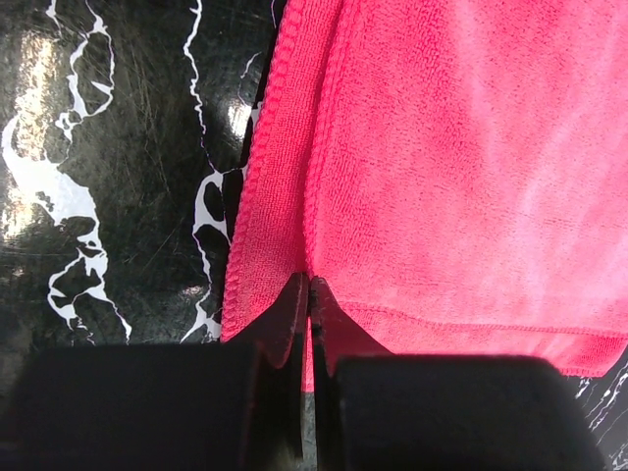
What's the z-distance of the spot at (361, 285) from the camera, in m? 0.170
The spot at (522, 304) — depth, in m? 0.212
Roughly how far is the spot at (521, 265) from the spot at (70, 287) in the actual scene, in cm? 20.3
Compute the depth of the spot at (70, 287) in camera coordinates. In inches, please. 5.0
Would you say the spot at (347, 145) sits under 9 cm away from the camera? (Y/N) N
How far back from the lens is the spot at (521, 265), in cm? 19.8
